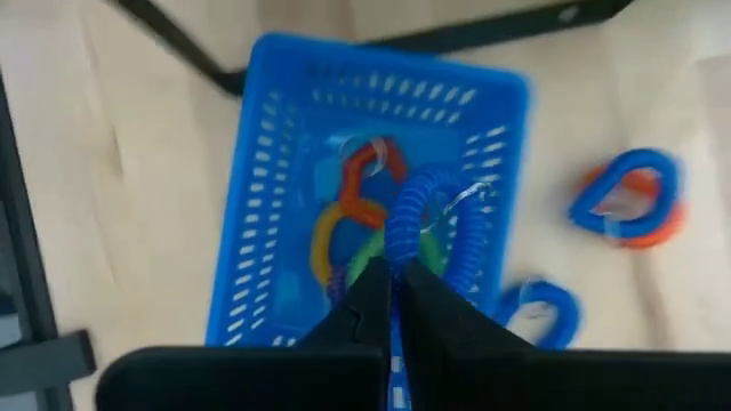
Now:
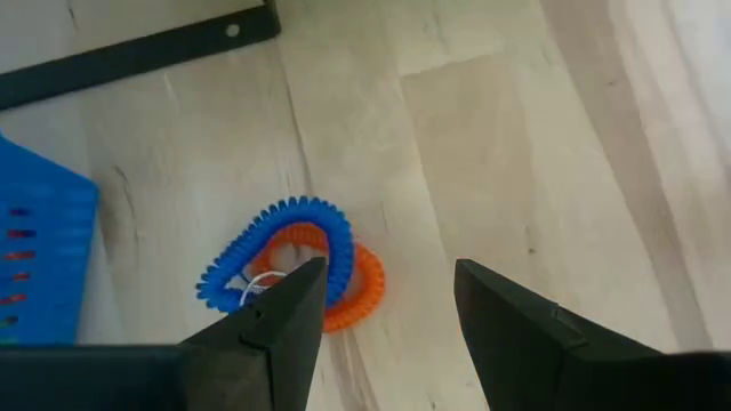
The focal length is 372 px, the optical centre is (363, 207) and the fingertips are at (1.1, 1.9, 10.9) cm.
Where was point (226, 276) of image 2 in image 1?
[593, 203]
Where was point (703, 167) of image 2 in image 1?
out of view
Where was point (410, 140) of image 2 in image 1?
[700, 112]
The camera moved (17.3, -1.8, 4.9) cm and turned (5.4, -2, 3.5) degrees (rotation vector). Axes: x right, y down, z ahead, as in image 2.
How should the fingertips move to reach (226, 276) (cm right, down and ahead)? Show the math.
In image 1: (593, 203)
Lens distortion: small
Corrected for the turn = (593, 203) rotated by (-5.4, 2, -3.5) degrees = (612, 224)
Disparity in x = 612 − 226 = 386 px
Pixels from centre = 612 − 363 = 249 px
Depth = (focal length × move right − pixels from centre × move ahead) / disparity = (372 × 17.3 − 249 × 4.9) / 386 = (6435.6 − 1220.1) / 386 = 5215.5 / 386 = 13.5 cm
Right of the camera = (x − centre x) × depth / focal length = (226 − 363) × 13.5 / 372 = -5.0 cm
Down from the camera = (y − centre y) × depth / focal length = (276 − 207) × 13.5 / 372 = 2.5 cm
From the fingertips = (right, down, depth) − fingertips = (-5.0, 2.5, 13.5) − (1.1, 1.9, 10.9) = (-6.1, 0.6, 2.6) cm
Is that point where the fingertips would close? no
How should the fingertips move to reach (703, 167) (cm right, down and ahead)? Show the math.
In image 1: out of view, so can't triangulate
Depth by eye ≈ 15.0 cm
Right of the camera ≈ 13.9 cm
Down from the camera ≈ -1.7 cm
From the fingertips = (right, down, depth) − fingertips = (13.9, -1.7, 15.0) − (1.1, 1.9, 10.9) = (12.8, -3.6, 4.1) cm
Is that point where the fingertips would close? no
